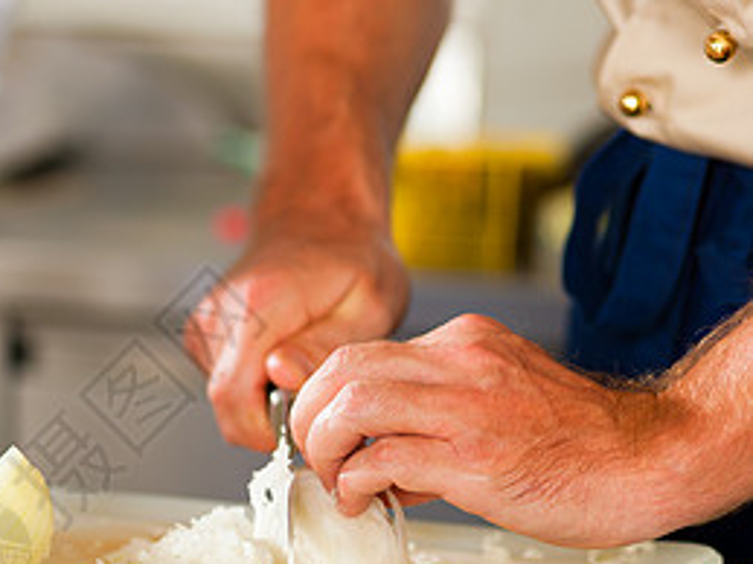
- Which of the knife @ (292, 457) and the yellow container @ (472, 204) is at the front, depth-wise?
- The knife is the nearer one.
- How far do you reckon the yellow container @ (472, 204) is from the knife @ (292, 457)?
- Around 0.87 m.
